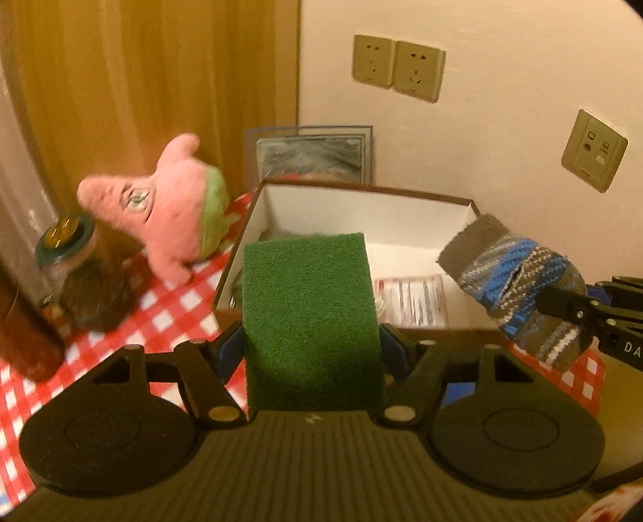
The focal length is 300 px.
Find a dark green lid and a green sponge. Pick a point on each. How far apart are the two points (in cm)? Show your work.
Dark green lid: at (63, 240), depth ≈ 27.5 cm
Green sponge: at (313, 354), depth ≈ 12.6 cm
Gap in the image plane ≈ 31.4 cm
Depth gap = 27.5 - 12.6 = 14.9 cm
Distance = sqrt(gap in the image plane^2 + depth gap^2) = sqrt(31.4^2 + 14.9^2) = 34.8 cm
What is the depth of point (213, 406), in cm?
6.3
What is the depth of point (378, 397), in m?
0.12
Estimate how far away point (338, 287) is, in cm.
14.0
